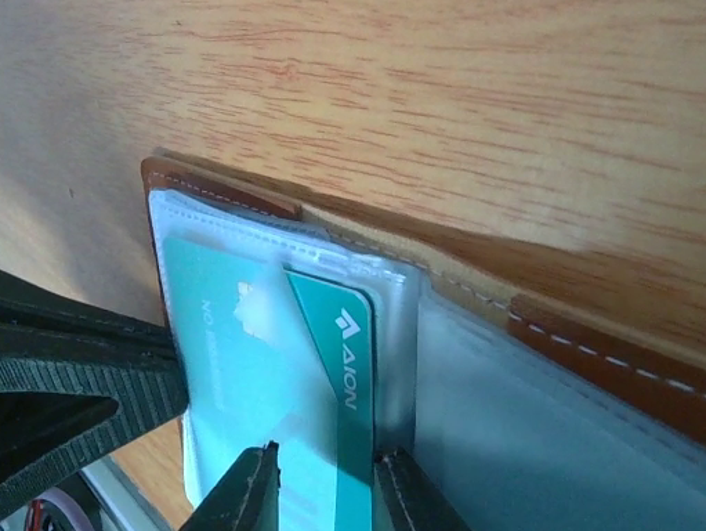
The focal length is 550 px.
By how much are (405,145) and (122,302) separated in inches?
5.08

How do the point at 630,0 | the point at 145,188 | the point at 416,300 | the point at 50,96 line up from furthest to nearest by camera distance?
the point at 50,96 → the point at 145,188 → the point at 416,300 → the point at 630,0

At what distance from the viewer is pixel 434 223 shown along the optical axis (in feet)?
0.26

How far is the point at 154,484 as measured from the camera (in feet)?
0.68

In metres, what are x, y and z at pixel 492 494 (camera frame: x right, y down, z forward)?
(0.020, 0.033, 0.078)

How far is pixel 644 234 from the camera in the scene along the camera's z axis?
6.1cm

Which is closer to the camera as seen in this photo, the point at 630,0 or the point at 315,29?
the point at 630,0

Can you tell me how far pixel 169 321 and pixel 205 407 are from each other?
2.5cm

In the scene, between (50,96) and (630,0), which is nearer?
(630,0)

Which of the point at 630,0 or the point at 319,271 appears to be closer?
the point at 630,0

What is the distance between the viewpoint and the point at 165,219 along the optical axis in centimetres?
11.1

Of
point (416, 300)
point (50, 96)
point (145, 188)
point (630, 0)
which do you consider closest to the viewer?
point (630, 0)

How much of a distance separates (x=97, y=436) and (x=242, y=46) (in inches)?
3.61

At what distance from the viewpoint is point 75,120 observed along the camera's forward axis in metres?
0.16

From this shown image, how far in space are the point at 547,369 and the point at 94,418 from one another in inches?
4.06

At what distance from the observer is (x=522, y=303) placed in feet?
0.24

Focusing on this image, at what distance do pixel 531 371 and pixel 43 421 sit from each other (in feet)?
0.40

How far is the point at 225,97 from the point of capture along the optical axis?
106 millimetres

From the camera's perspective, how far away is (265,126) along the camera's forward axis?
0.328ft

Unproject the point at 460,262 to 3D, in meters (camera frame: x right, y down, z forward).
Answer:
(0.015, 0.000, 0.079)

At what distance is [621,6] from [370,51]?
0.03 metres

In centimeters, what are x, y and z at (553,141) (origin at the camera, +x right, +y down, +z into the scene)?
(2.3, -1.4, 6.5)

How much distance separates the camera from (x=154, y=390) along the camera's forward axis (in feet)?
0.40
